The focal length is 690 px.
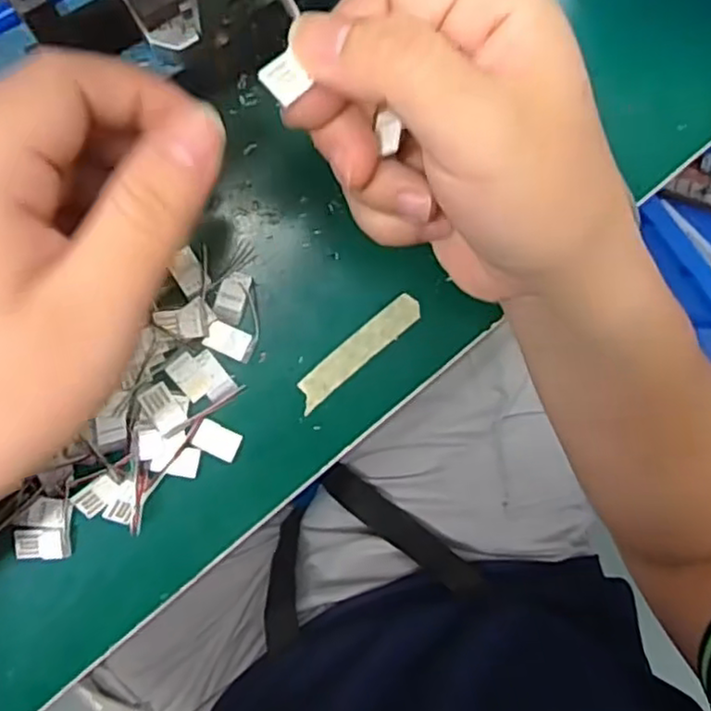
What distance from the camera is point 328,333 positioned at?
0.285 m

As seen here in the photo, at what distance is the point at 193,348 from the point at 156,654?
1.013ft

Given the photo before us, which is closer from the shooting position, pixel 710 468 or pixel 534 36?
pixel 534 36

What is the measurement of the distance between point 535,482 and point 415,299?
9.63 inches

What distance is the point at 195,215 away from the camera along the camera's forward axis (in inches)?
7.30

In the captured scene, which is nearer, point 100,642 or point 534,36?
point 534,36

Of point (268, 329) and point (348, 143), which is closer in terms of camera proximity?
point (348, 143)

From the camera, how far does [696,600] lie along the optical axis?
13.35 inches

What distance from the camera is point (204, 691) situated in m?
0.482

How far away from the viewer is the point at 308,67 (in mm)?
187

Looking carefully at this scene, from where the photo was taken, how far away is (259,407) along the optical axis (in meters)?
0.280

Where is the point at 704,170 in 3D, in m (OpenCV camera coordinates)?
(0.415, -0.219, 0.817)

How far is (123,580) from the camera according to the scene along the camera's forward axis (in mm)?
274

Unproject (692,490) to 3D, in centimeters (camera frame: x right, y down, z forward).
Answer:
(15.4, 6.2, 31.5)

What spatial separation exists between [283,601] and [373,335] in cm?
25.3

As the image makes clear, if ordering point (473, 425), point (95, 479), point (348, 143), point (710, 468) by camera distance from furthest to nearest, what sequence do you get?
point (473, 425)
point (710, 468)
point (95, 479)
point (348, 143)

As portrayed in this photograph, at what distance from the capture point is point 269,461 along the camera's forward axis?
0.925ft

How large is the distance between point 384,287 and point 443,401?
0.214m

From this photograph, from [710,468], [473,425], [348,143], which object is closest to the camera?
[348,143]

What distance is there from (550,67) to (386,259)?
0.113 metres

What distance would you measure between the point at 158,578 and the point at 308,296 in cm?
12.9

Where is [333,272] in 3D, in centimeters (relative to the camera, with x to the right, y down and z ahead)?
(-0.9, -3.4, 28.4)

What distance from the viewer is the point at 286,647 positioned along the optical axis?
0.434 meters
